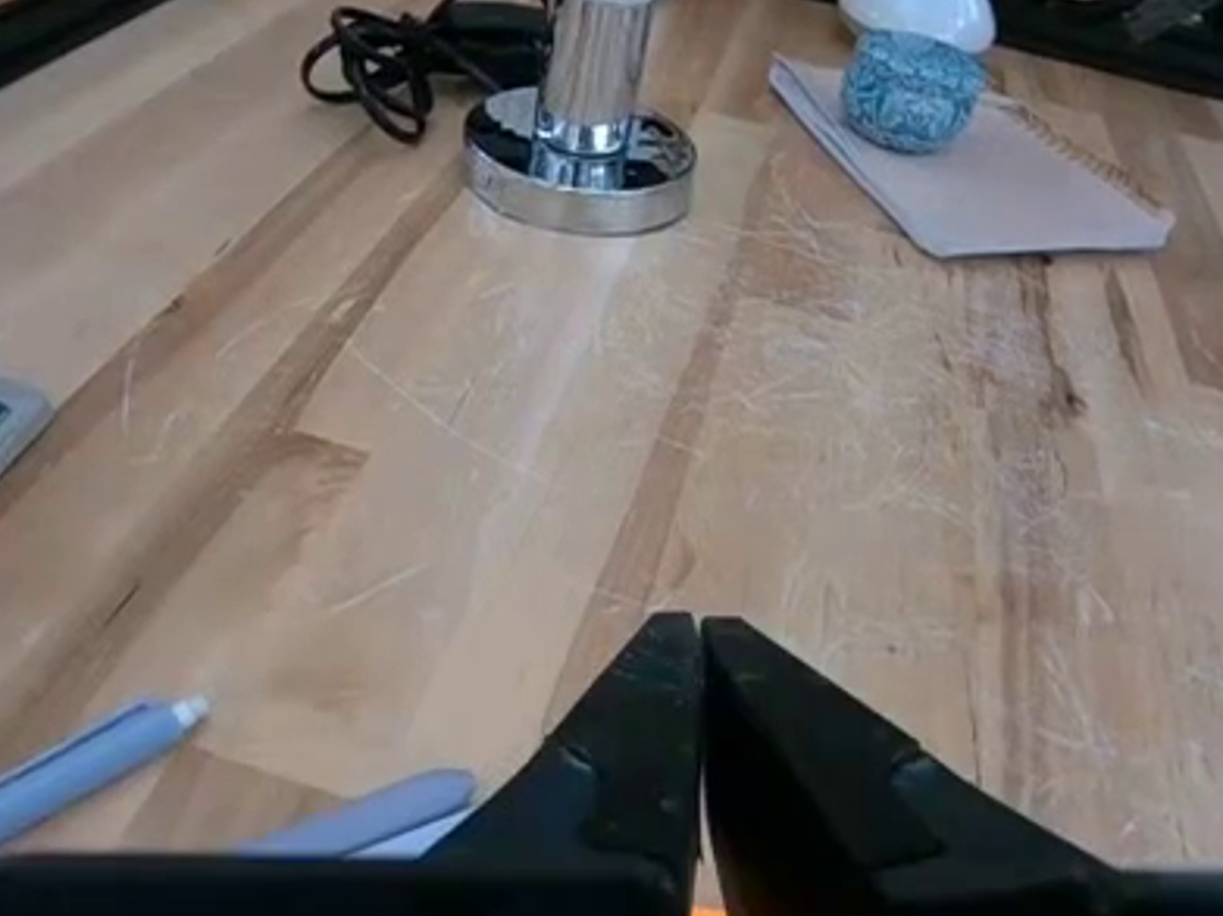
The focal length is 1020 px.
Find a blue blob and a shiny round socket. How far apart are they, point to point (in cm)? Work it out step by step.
Blue blob: pixel (911, 73), depth ≈ 46.1 cm
Shiny round socket: pixel (605, 1), depth ≈ 37.3 cm
Gap in the image plane ≈ 14.3 cm
Depth gap = 46.1 - 37.3 = 8.8 cm
Total distance = √(gap in the image plane² + depth gap²) = √(14.3² + 8.8²) = 16.8 cm
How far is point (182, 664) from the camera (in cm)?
23.3
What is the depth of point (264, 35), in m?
0.493
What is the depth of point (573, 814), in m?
0.064
